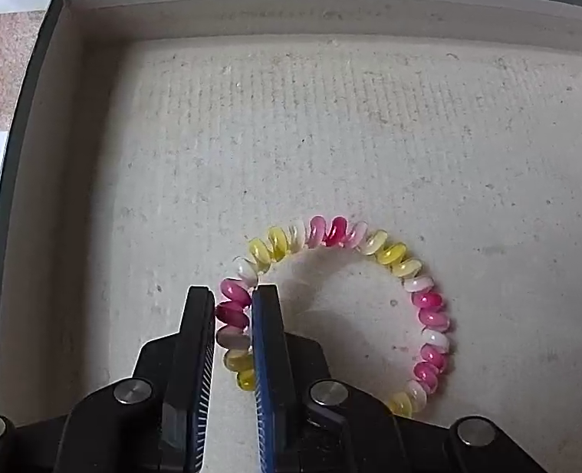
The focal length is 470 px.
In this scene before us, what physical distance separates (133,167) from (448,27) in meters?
0.14

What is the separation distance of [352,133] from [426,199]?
0.04 meters

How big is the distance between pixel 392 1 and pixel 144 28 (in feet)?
0.32

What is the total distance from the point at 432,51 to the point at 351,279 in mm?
101

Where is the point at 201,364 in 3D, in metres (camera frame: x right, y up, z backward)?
(-0.017, -0.025, -0.089)

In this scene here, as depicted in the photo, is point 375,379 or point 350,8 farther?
point 350,8

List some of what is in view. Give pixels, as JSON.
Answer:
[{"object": "bracelet", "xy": [384, 250]}]

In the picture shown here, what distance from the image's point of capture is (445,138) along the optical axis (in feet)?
0.55

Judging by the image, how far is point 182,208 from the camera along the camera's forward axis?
156mm

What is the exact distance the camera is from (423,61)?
178 mm

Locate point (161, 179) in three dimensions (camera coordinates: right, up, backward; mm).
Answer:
(-45, 19, -158)

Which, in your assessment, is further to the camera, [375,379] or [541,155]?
[541,155]

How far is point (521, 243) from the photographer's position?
15.8 cm

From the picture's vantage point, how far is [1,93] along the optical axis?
0.549ft

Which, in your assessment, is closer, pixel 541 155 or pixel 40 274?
pixel 40 274

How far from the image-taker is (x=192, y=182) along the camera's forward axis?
159 mm

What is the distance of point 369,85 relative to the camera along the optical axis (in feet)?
0.57

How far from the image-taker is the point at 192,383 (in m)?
0.08
